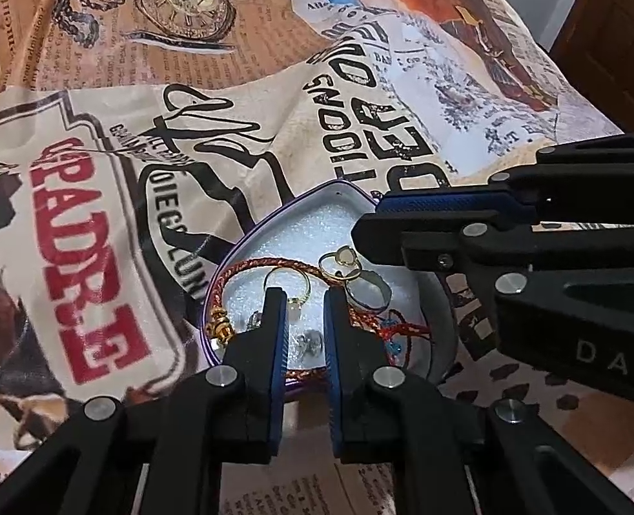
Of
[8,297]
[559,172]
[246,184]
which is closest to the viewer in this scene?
[559,172]

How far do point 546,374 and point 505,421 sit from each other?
0.097 meters

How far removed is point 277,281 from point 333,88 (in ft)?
0.500

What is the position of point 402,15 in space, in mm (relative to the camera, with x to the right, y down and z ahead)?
(94, -254, 358)

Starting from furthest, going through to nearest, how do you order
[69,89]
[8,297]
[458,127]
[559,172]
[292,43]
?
[292,43]
[69,89]
[458,127]
[8,297]
[559,172]

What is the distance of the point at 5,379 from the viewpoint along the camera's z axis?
120 mm

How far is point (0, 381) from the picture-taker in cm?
11.9

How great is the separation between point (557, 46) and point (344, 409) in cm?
233.2

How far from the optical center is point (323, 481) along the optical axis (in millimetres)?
140

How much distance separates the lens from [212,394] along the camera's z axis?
0.076 meters

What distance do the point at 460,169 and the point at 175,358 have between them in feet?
0.647

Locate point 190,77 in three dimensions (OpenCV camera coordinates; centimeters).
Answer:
(-12.1, -16.7, 33.3)

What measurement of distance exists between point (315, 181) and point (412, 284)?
0.080 metres

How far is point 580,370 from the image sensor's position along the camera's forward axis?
66mm

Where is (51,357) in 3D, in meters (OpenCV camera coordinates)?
(-0.108, 0.045, 0.134)

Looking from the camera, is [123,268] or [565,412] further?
[123,268]

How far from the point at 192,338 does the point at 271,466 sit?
2.59 inches

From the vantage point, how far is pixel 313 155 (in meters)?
0.219

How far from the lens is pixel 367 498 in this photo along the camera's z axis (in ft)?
0.454

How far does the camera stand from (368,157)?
22.6 cm

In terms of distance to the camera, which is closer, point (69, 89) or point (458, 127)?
point (458, 127)

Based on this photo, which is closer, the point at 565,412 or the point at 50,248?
the point at 565,412

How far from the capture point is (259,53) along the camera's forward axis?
38.5 cm
